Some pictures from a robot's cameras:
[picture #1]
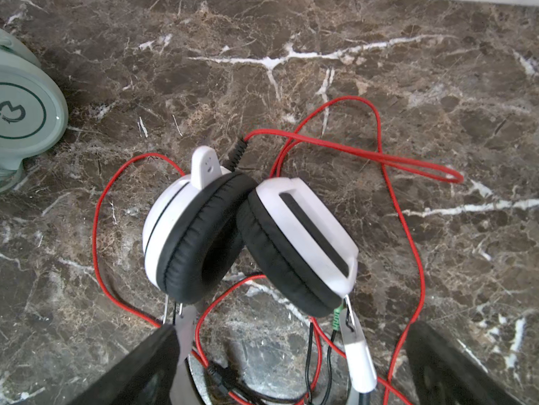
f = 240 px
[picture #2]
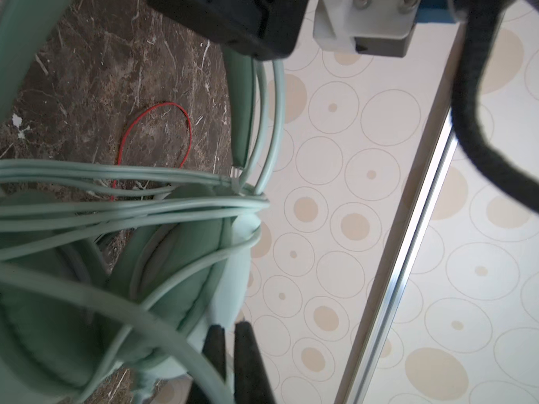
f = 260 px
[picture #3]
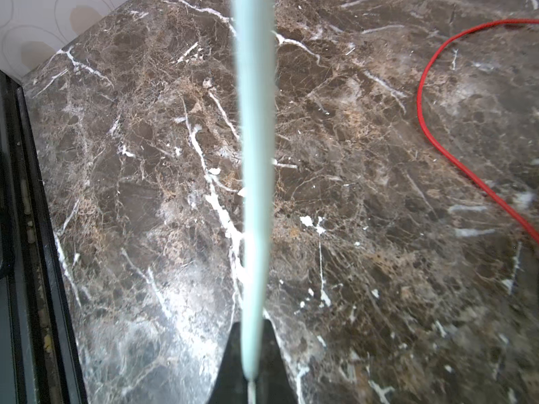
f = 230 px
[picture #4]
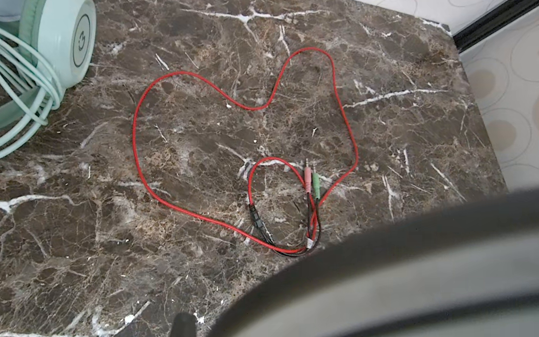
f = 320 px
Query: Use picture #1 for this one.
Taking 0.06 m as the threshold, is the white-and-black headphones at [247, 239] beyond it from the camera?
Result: yes
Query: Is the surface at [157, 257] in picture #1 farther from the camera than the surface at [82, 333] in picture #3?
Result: no
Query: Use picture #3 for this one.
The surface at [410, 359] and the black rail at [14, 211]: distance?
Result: 0.412 m
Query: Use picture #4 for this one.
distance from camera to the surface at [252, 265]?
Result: 0.387 m
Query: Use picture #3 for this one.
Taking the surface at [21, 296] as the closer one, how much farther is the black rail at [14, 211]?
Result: 0.043 m
